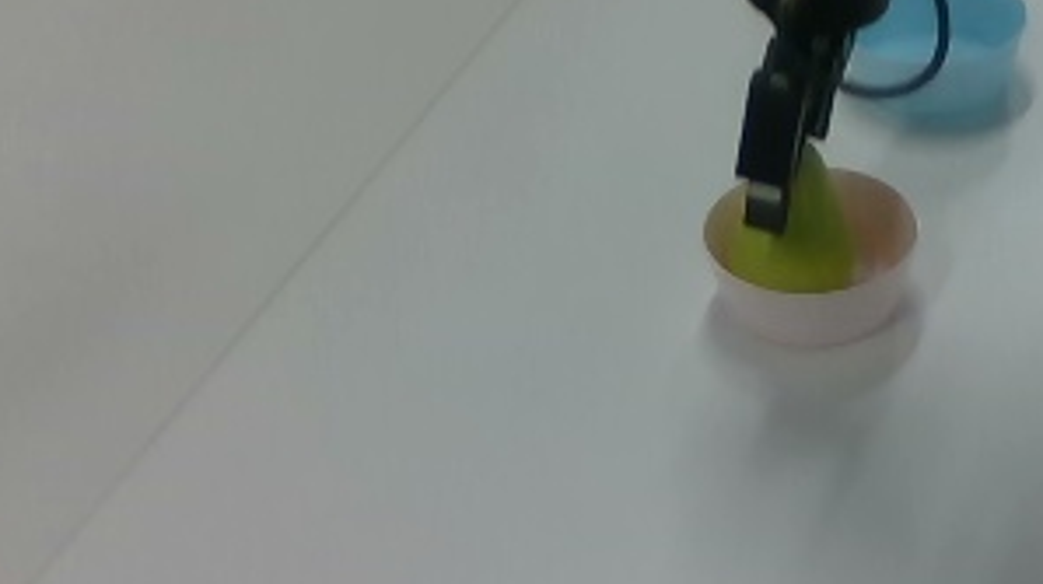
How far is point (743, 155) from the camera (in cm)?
103.0
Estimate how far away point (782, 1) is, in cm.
101.7
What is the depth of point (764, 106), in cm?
101.5
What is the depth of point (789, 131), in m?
1.02
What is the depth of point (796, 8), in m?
1.01
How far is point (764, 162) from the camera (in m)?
1.05
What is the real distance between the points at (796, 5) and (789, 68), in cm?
3.3
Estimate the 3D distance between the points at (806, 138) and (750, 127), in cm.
4.0
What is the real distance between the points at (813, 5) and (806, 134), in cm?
7.0
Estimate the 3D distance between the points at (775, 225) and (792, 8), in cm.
12.0
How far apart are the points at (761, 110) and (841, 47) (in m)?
0.08
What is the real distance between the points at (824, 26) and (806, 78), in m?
0.03
